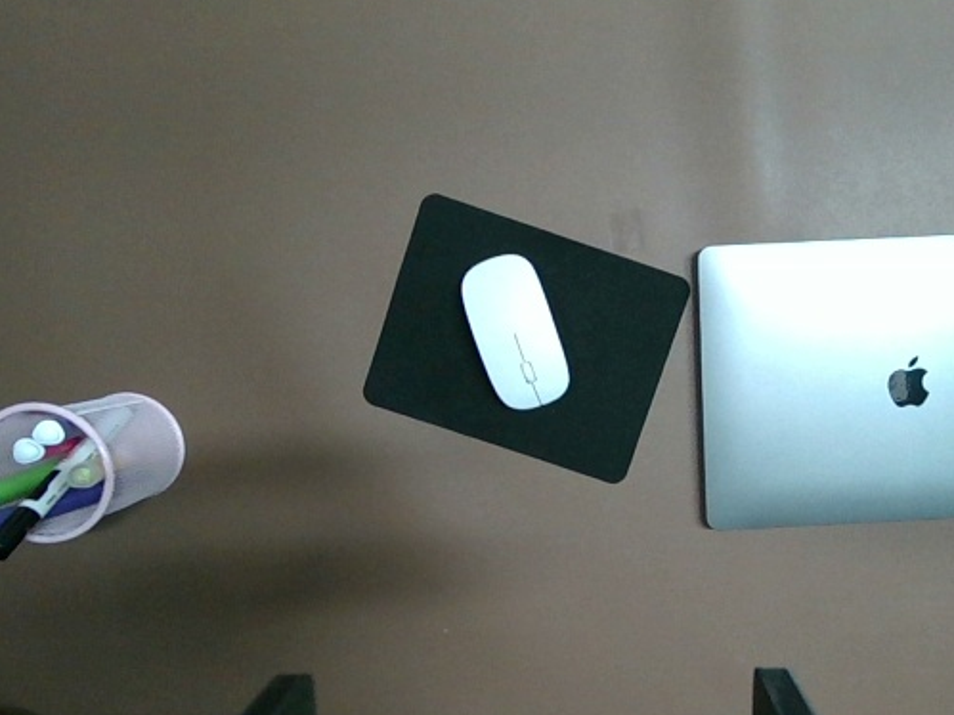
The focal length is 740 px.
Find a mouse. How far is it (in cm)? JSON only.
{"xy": [509, 314], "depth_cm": 52.4}
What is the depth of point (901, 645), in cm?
57.8
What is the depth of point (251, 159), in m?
0.531
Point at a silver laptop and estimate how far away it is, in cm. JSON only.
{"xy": [899, 379], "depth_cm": 54.6}
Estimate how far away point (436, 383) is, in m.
0.550
